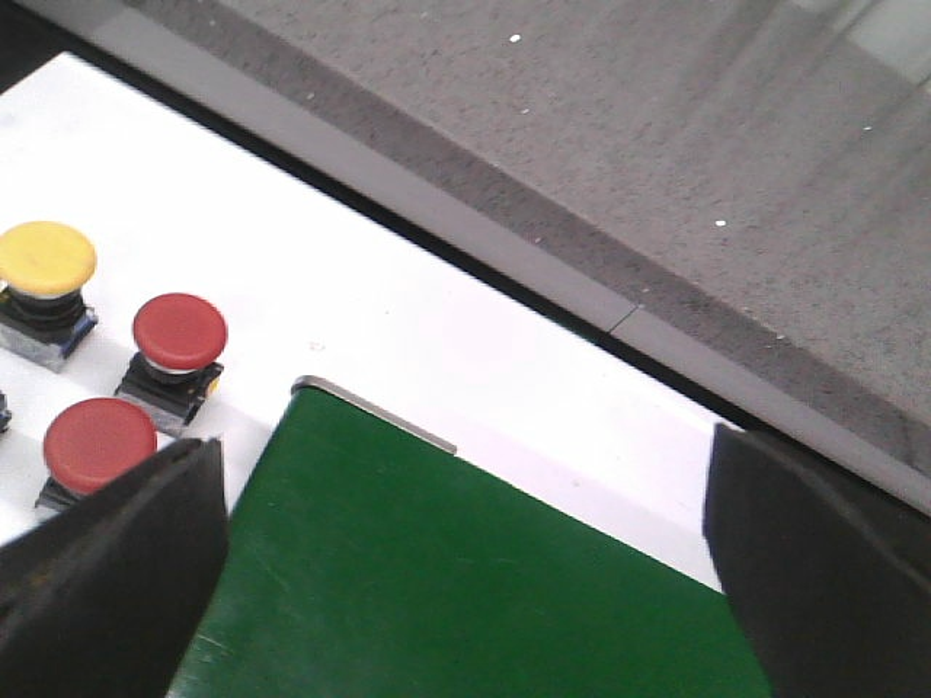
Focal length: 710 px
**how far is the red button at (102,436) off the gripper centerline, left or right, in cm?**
13.4 centimetres to the left

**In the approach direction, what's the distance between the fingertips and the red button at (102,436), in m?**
0.143 metres

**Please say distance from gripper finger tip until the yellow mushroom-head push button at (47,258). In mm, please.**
263 millimetres

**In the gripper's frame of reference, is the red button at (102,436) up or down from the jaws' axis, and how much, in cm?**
6.4 centimetres down

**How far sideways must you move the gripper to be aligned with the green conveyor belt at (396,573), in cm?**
2.7 centimetres to the left

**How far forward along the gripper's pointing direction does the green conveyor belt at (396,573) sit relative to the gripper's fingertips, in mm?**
147 millimetres

